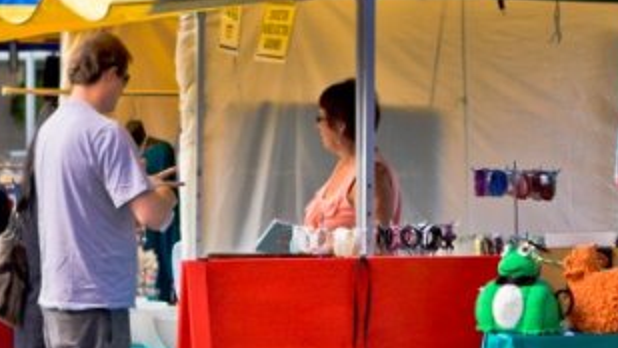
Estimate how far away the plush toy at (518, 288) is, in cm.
584.4
